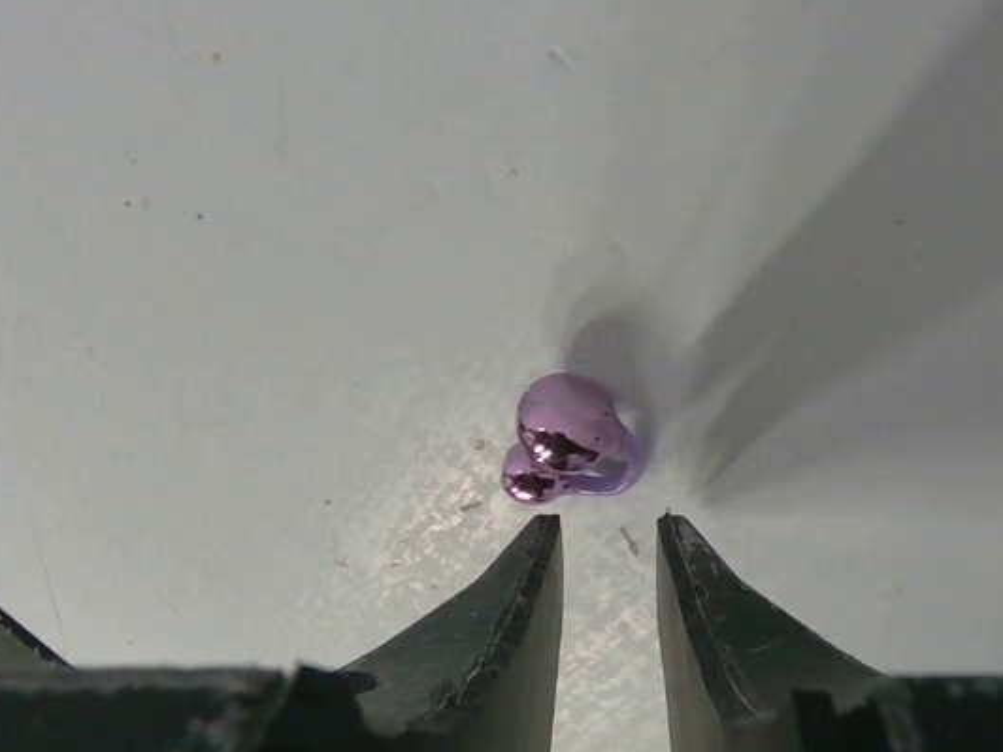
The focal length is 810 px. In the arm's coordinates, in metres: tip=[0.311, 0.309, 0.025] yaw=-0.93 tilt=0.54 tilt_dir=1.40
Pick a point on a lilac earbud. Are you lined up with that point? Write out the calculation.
Lilac earbud: pixel (574, 455)
Spot straight below the gripper: (633, 500)
Error right in the picture ≈ -0.006 m
Error up in the picture ≈ 0.016 m
Picture right, in the arm's axes = (cos(yaw), sin(yaw)) = (cos(-0.93), sin(-0.93)) = (0.598, -0.802)
Picture up, in the arm's axes = (-sin(yaw), cos(yaw)) = (0.802, 0.598)
Move = error right × picture right + error up × picture up = -0.006 × (0.598, -0.802) + 0.016 × (0.802, 0.598) = (0.009, 0.014) m
Target = tip + move = (0.311, 0.309) + (0.009, 0.014) = (0.320, 0.323) m
Distance to move = √(0.009² + 0.014²) = 0.017 m
Lined up (within 0.02 m)? 0.017 < 0.02, so yes
